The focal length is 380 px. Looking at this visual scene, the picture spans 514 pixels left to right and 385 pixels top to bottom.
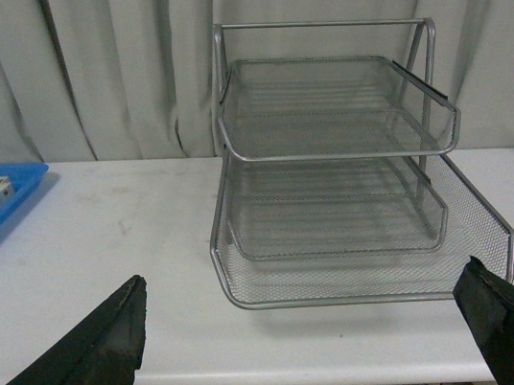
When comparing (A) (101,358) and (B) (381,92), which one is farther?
(B) (381,92)

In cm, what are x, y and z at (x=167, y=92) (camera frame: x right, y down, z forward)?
(-16.2, -18.1, 68.9)

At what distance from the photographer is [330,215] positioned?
57.8 centimetres

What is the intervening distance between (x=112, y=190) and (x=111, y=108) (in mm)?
153

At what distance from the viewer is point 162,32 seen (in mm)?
628

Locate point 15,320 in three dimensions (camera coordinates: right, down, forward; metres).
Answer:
(-0.274, 0.146, 0.430)

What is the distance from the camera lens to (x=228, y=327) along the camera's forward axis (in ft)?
1.354

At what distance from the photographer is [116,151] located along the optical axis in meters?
0.741

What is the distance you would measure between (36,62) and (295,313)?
22.81 inches

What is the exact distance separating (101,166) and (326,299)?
569mm

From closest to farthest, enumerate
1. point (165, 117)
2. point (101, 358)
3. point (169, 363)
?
1. point (101, 358)
2. point (169, 363)
3. point (165, 117)

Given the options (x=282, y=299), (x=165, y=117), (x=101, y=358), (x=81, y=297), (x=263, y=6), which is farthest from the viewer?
(x=165, y=117)

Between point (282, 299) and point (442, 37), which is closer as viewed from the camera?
point (282, 299)

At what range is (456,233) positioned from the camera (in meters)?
0.397

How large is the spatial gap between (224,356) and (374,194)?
1.196ft

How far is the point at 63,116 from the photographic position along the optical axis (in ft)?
2.270

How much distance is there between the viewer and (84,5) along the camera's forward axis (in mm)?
597

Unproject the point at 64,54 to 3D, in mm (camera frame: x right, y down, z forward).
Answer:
(-317, -227, 624)

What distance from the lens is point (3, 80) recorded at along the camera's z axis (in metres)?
0.653

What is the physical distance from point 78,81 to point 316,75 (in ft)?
1.350

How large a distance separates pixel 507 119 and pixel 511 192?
171mm

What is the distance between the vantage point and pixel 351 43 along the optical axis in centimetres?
64.0

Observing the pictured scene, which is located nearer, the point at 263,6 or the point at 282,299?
the point at 282,299
